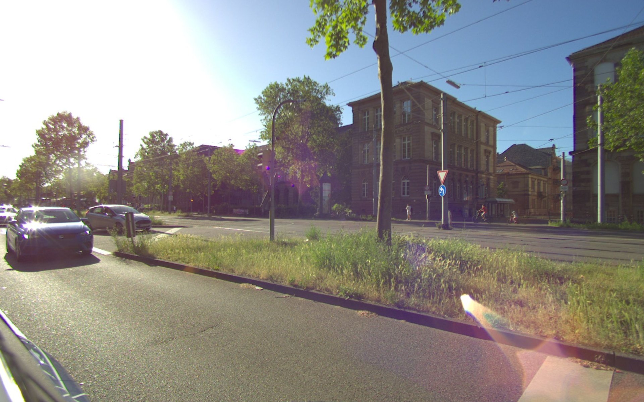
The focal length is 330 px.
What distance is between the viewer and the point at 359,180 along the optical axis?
48066 mm

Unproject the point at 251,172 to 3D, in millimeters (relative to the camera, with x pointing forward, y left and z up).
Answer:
(48174, 9502, 3904)

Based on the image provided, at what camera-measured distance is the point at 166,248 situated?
30.0 feet

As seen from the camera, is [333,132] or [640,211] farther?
[333,132]

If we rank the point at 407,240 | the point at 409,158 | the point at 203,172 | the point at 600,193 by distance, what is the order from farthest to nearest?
the point at 203,172 > the point at 409,158 > the point at 600,193 > the point at 407,240

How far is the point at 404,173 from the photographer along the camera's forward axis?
42.5 meters

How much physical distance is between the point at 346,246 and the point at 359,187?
4136cm

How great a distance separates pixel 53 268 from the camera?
25.3 ft

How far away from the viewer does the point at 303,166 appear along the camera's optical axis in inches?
1494

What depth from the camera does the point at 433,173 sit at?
43133 millimetres

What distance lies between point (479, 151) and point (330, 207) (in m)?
30.1

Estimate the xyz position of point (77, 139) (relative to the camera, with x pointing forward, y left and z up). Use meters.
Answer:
(37.39, 26.74, 6.53)

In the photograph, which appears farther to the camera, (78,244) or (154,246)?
(78,244)

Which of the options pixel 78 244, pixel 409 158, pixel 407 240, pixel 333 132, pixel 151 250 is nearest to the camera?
pixel 407 240

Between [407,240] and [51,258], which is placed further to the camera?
[51,258]

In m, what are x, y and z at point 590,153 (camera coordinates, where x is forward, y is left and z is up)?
(29.84, -24.40, 4.04)

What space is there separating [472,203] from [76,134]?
177ft

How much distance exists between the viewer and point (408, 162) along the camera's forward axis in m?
42.1

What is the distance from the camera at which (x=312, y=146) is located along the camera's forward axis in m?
41.0

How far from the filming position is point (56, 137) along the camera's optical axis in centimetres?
3550

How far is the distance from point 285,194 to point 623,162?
60073mm

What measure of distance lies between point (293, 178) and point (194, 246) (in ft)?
218

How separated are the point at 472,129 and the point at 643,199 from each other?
91.5 feet
